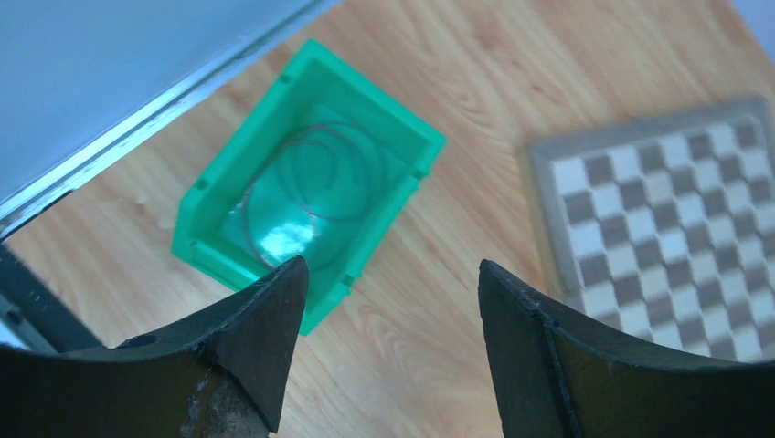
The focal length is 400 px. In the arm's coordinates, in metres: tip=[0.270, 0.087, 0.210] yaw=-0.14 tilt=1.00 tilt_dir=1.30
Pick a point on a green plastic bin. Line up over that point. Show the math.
Green plastic bin: pixel (302, 191)
Going straight down, the gripper lands at: (354, 264)
Error right in the picture ≈ -0.037 m
Error up in the picture ≈ 0.061 m
Picture right, in the arm's axes = (cos(yaw), sin(yaw)) = (cos(-0.14), sin(-0.14)) = (0.990, -0.140)
Picture up, in the arm's axes = (-sin(yaw), cos(yaw)) = (0.140, 0.990)
Move = error right · picture right + error up · picture up = -0.037 · (0.990, -0.140) + 0.061 · (0.140, 0.990) = (-0.028, 0.066) m
Target = tip + move = (0.270, 0.087) + (-0.028, 0.066) = (0.242, 0.153) m
Length of the move = √((-0.028)² + 0.066²) = 0.072 m
Lined up to begin with (within 0.02 m)? 0.072 ≥ 0.02, so no
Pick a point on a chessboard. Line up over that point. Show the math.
Chessboard: pixel (654, 187)
Going straight down, the gripper lands at: (354, 264)
Error right in the picture ≈ 0.297 m
Error up in the picture ≈ 0.075 m
Picture right, in the arm's axes = (cos(yaw), sin(yaw)) = (cos(-0.14), sin(-0.14)) = (0.990, -0.140)
Picture up, in the arm's axes = (-sin(yaw), cos(yaw)) = (0.140, 0.990)
Move = error right · picture right + error up · picture up = 0.297 · (0.990, -0.140) + 0.075 · (0.140, 0.990) = (0.305, 0.033) m
Target = tip + move = (0.270, 0.087) + (0.305, 0.033) = (0.575, 0.120) m
Length of the move = √(0.305² + 0.033²) = 0.307 m
Lined up to begin with (within 0.02 m)? 0.307 ≥ 0.02, so no
